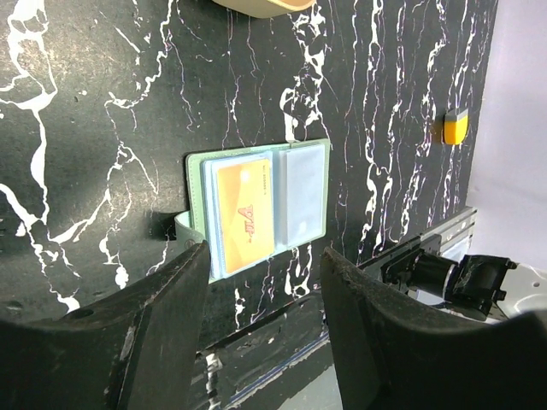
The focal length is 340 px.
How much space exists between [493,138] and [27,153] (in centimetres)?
77.7

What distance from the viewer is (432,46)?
1.493 ft

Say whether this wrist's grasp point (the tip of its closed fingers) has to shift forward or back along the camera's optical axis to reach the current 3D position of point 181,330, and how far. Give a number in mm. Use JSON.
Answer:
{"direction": "back", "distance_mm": 47}

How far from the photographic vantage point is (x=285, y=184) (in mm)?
297

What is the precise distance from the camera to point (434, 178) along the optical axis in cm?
55.2

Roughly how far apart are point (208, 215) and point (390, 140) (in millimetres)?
285

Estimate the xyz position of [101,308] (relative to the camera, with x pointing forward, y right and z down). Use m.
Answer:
(0.076, -0.038, 0.023)

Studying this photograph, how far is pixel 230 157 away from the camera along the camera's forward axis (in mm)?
255

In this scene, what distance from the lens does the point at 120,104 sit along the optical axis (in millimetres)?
202

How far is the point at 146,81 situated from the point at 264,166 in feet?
0.361

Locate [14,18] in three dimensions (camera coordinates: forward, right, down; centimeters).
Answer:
(16.1, -12.2, -9.2)

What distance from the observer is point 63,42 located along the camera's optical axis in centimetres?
17.5

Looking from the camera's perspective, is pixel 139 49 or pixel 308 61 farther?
pixel 308 61

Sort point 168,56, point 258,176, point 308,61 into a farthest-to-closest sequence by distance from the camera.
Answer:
1. point 308,61
2. point 258,176
3. point 168,56

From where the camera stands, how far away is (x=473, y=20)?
1.735 feet

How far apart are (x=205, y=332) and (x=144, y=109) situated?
185 mm

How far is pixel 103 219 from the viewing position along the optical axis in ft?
0.685

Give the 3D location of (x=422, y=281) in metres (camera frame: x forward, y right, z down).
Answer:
(0.522, 0.243, 0.116)

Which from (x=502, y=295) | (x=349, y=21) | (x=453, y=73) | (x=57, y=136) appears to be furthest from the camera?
(x=453, y=73)

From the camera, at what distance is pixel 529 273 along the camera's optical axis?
0.421 m

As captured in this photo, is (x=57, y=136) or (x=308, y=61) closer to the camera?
(x=57, y=136)

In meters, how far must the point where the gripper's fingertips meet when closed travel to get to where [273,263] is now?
0.178

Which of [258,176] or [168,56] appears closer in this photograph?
[168,56]

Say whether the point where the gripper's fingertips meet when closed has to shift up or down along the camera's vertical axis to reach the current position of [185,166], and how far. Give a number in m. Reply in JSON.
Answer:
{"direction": "up", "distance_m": 0.048}

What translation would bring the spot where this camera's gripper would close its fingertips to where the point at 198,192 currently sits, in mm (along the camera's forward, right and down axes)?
(94, -48, -30)

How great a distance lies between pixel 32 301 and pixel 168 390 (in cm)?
14.8

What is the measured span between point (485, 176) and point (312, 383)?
571 millimetres
